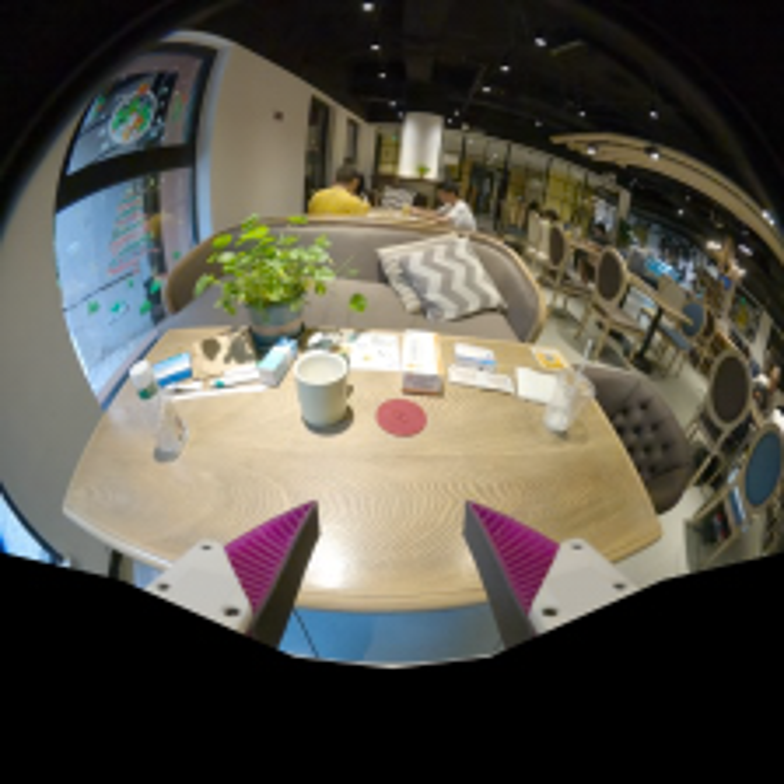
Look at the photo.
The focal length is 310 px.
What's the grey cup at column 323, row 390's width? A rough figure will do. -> 8 cm.
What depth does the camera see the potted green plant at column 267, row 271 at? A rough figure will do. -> 55 cm.
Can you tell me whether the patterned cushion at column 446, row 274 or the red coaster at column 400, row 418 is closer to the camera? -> The red coaster.
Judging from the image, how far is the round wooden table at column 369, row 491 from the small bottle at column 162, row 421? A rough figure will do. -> 34 cm.
